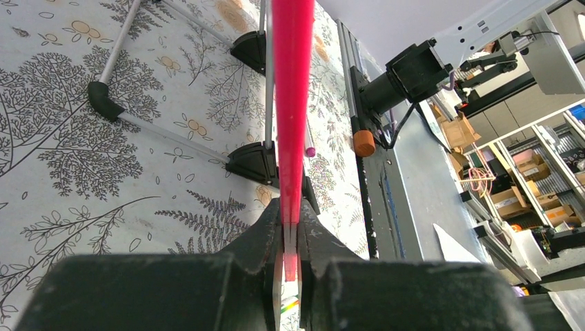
[INFO] the point at (77,251) compared to the point at (569,223), nearer: point at (77,251)
[INFO] range to the point at (508,133) (meters): 3.7
[INFO] more distant of the point at (513,143) / the point at (571,196): point at (513,143)
[INFO] distance from the point at (508,133) to the point at (100,165) (meters): 4.5
[INFO] distance camera to the point at (481,161) (meters): 3.7
[INFO] range the point at (569,223) to the point at (77,251) (meters): 4.2
[INFO] Distance (the point at (513,143), the point at (571,196)) (meters): 0.9
